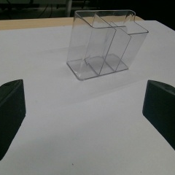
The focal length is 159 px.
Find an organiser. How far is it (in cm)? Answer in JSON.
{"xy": [106, 44], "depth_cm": 25.2}
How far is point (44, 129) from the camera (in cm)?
21.0
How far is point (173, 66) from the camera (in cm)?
38.0
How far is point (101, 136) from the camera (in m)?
0.216
